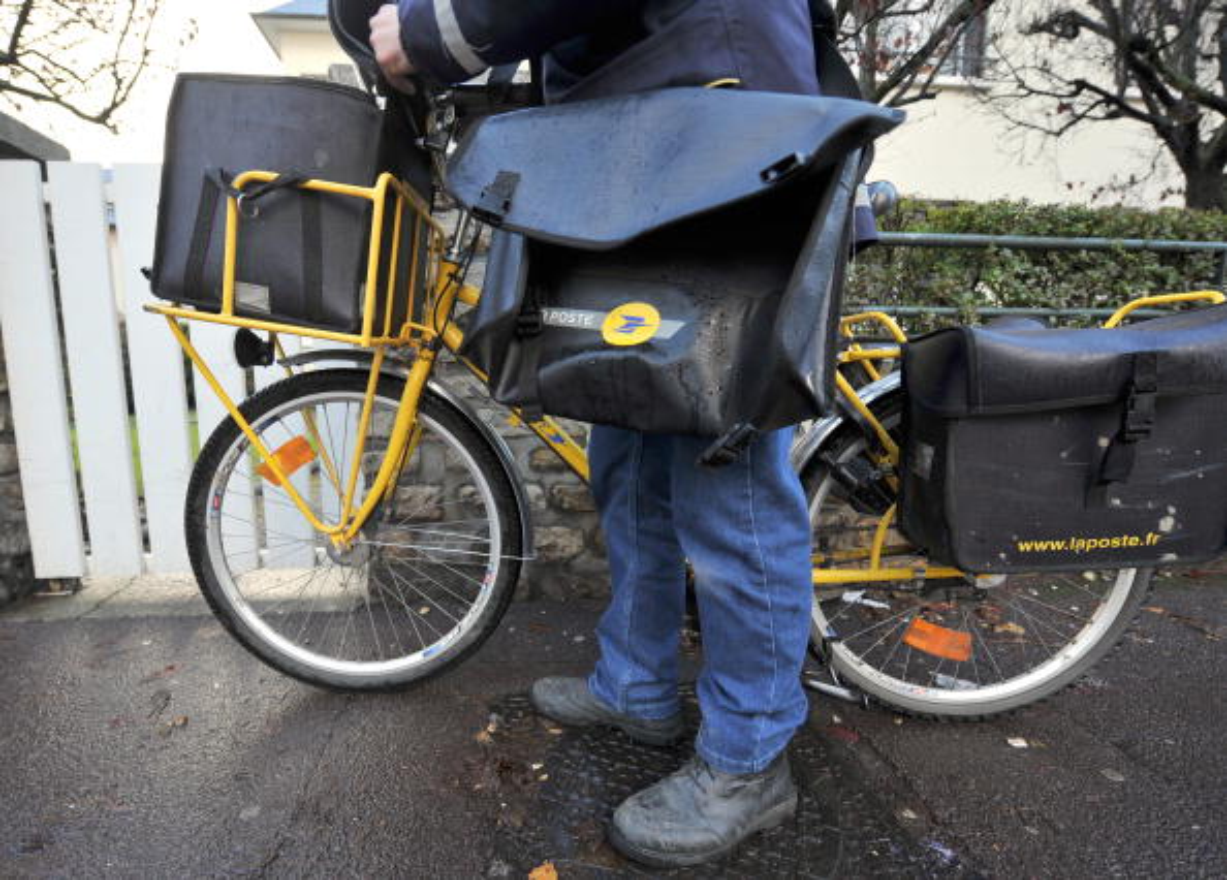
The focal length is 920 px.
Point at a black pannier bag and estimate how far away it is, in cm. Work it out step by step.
Pixel: (668, 255)
Edges: (482, 296), (850, 217)
Size in the image = sqrt((850 - 482)^2 + (296 - 217)^2) = 376 px
Real size: about 47.0 cm
Distance from the camera = focal length * real size / size in the image = 920 * 47.0 / 376 = 115.0 cm
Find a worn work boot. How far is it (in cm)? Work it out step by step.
Pixel: (701, 812)
Edges: (610, 839), (794, 786)
Size in the image = sqrt((794 - 610)^2 + (839 - 786)^2) = 191 px
Real size: about 28.1 cm
Distance from the camera = focal length * real size / size in the image = 920 * 28.1 / 191 = 135.4 cm
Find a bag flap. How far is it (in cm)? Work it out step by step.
Pixel: (647, 160)
Edges: (449, 189), (899, 118)
Size in the image = sqrt((899 - 449)^2 + (189 - 118)^2) = 456 px
Real size: about 55.6 cm
Distance from the camera = focal length * real size / size in the image = 920 * 55.6 / 456 = 112.2 cm
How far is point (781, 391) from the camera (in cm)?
109.6
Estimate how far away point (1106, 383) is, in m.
1.358
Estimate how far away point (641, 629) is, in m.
1.548
